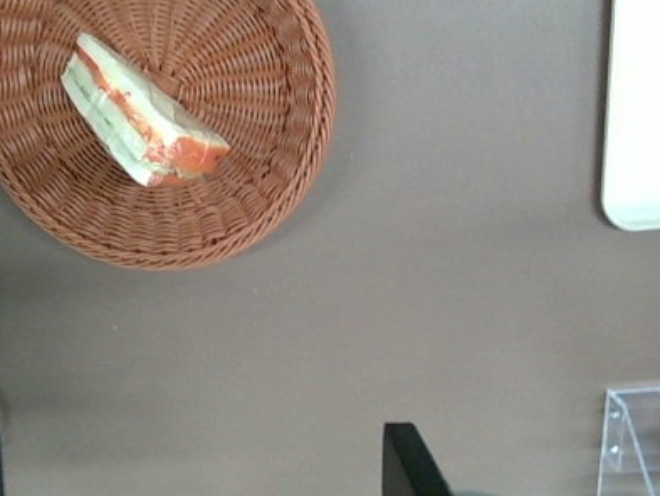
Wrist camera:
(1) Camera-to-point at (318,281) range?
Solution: 62.5 centimetres.
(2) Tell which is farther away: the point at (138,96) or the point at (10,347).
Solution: The point at (10,347).
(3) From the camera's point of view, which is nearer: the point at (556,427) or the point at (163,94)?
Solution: The point at (163,94).
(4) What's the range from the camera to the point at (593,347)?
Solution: 66.9 centimetres.
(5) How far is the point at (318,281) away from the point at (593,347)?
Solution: 28.4 centimetres.
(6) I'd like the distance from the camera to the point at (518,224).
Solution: 62.5 centimetres.
